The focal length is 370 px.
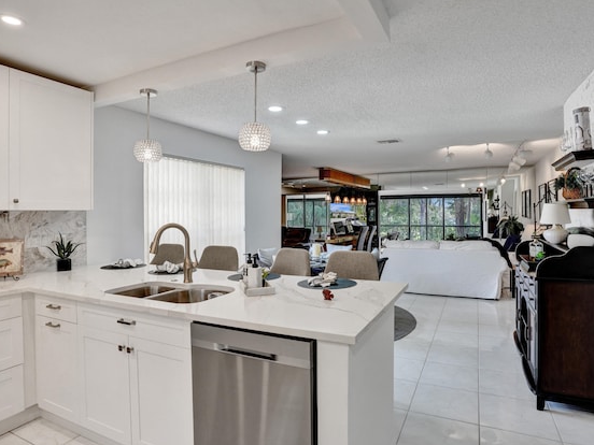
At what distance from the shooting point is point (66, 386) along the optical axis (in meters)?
2.35

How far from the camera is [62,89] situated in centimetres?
296

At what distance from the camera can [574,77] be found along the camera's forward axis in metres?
2.99

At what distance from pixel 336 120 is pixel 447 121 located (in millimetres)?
1353

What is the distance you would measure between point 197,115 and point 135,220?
133cm

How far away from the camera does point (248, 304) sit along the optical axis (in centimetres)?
192

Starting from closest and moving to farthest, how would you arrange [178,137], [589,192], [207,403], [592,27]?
1. [207,403]
2. [592,27]
3. [589,192]
4. [178,137]

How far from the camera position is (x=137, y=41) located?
241 centimetres

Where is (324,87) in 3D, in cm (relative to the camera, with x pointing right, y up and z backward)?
(24, 118, -323)

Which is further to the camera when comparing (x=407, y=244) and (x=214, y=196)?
(x=407, y=244)

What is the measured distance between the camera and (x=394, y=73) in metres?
2.91

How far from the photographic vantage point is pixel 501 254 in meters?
5.75

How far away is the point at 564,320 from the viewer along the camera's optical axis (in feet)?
8.09

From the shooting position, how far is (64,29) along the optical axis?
2.25 meters

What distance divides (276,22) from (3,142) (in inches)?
81.0

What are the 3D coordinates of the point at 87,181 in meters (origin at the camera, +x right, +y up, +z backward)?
(-1.74, 0.35, -3.13)

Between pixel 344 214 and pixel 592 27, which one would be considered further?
pixel 344 214

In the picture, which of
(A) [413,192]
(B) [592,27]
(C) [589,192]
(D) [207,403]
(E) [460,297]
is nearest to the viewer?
(D) [207,403]

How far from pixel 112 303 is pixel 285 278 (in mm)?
1109

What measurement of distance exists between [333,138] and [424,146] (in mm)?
1741

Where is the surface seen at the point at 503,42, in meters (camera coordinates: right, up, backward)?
(1.35, 1.18, -2.38)

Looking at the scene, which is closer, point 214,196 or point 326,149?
point 214,196

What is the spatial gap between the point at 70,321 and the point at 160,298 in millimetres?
539
